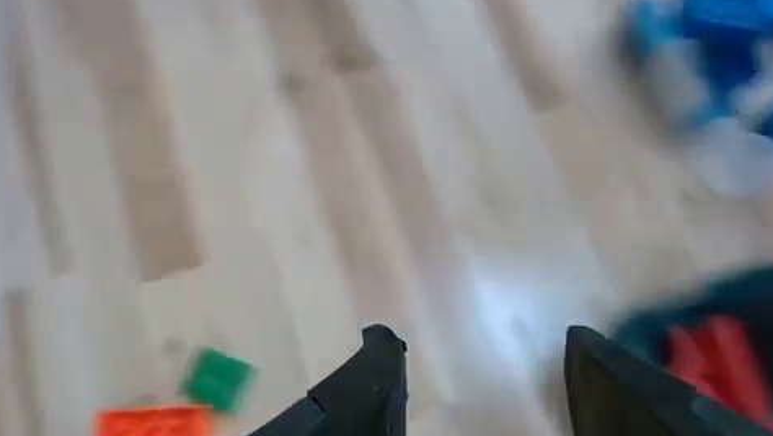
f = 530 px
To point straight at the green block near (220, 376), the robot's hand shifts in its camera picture down.
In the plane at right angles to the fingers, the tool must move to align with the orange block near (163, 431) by 16.9 cm left and 14.7 cm down.
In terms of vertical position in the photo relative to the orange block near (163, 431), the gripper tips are further up.
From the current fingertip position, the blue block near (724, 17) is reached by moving 20.2 cm right, 8.9 cm up and 32.5 cm forward.
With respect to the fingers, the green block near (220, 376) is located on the left.
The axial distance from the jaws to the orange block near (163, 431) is 16.2 cm.
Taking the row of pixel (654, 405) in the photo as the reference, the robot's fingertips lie above it.
